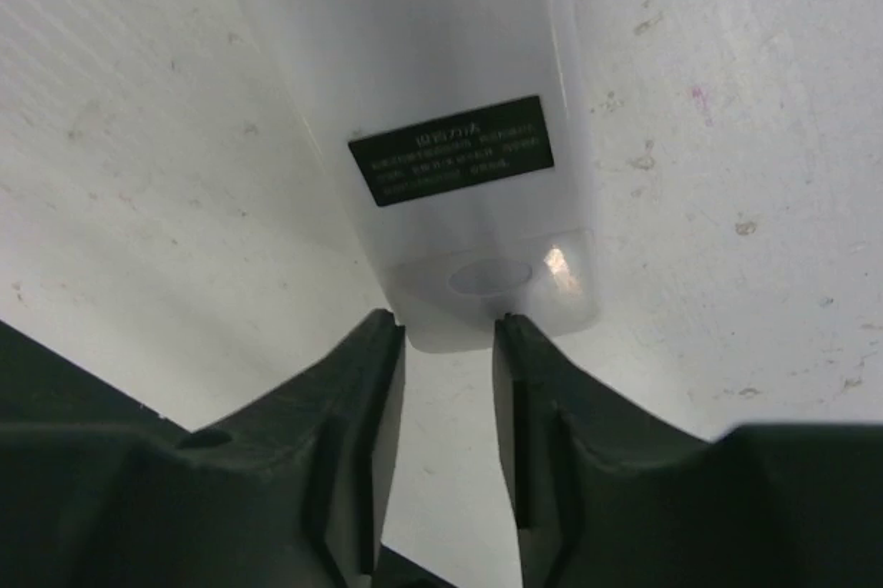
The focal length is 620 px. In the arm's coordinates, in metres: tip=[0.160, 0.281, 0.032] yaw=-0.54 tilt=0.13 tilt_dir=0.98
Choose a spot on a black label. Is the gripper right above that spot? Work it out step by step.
Black label: at (483, 145)
Going straight down, the gripper lands at: (446, 313)
Error right in the image ≈ 0.007 m
Error up in the image ≈ 0.049 m
Image right, in the arm's axes = (cos(yaw), sin(yaw)) = (cos(-0.54), sin(-0.54)) = (0.858, -0.514)
Image up, in the arm's axes = (-sin(yaw), cos(yaw)) = (0.514, 0.858)
Move = error right × image right + error up × image up = 0.007 × (0.858, -0.514) + 0.049 × (0.514, 0.858) = (0.031, 0.038) m
Target = tip + move = (0.160, 0.281) + (0.031, 0.038) = (0.191, 0.319) m
Length of the move = √(0.031² + 0.038²) = 0.049 m
Lined up (within 0.02 m)? 0.049 ≥ 0.02, so no
